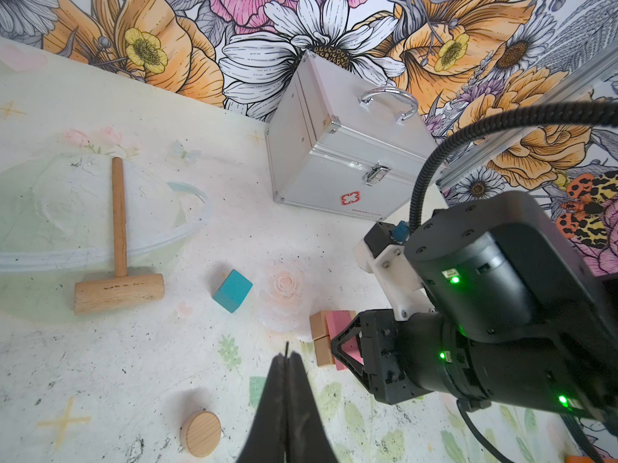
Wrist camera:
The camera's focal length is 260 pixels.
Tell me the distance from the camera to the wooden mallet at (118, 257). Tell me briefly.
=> Estimated at 25.4 centimeters.
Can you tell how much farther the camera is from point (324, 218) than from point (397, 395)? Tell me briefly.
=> Close to 25.5 centimeters.
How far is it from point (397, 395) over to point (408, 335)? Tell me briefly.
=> approx 4.4 centimeters
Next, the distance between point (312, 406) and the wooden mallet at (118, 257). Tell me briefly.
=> About 26.9 centimeters.
